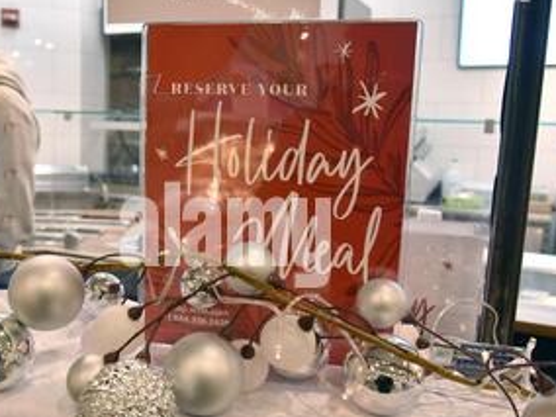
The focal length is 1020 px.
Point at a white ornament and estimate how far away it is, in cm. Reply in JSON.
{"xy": [46, 292], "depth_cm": 86.3}
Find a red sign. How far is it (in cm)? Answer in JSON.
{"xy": [278, 151], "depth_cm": 91.9}
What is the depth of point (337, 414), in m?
0.85
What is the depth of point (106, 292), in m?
0.99
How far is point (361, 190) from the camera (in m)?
0.90
